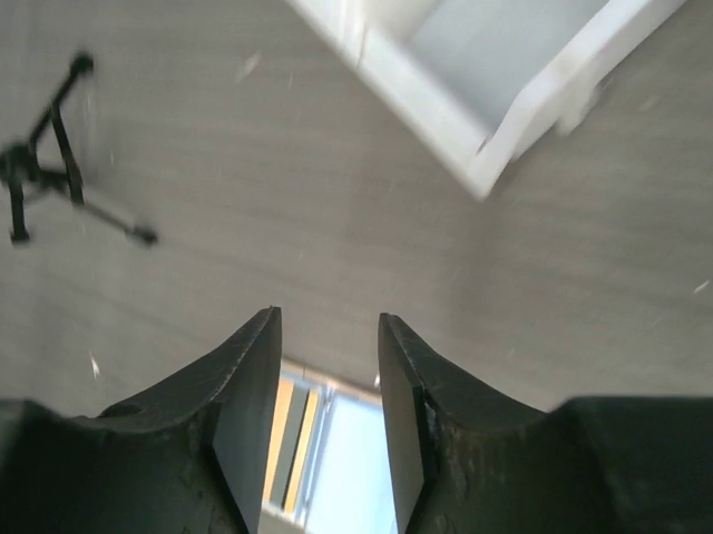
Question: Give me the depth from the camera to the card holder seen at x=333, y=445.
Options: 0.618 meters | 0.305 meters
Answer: 0.305 meters

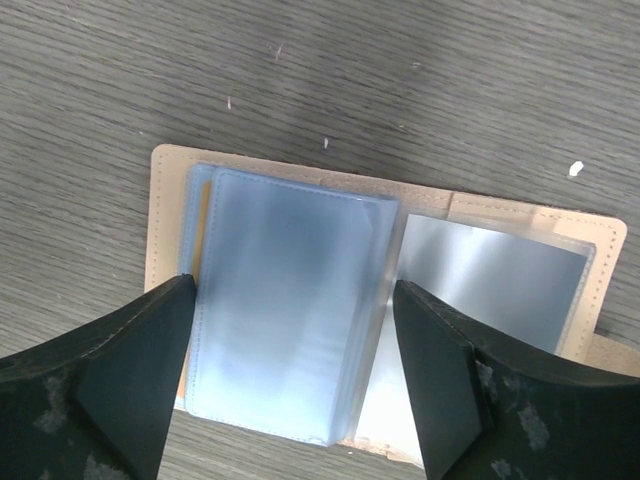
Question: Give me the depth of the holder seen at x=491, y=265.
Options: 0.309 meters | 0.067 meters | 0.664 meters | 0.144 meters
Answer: 0.144 meters

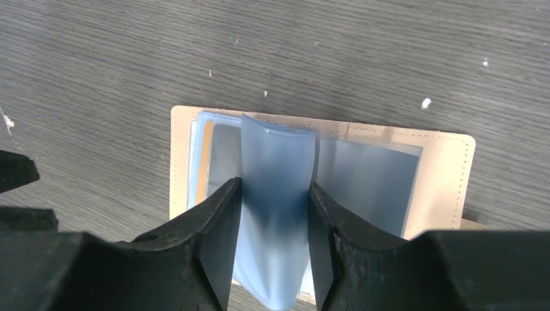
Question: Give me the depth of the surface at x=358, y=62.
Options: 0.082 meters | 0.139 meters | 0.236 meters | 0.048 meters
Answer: 0.139 meters

